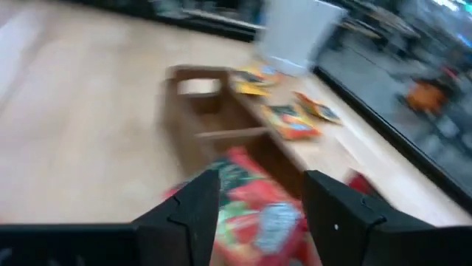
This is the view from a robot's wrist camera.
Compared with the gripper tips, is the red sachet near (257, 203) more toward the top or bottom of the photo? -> Bottom.
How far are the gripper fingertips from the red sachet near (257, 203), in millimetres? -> 39 millimetres.
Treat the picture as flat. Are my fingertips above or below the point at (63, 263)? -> Above.
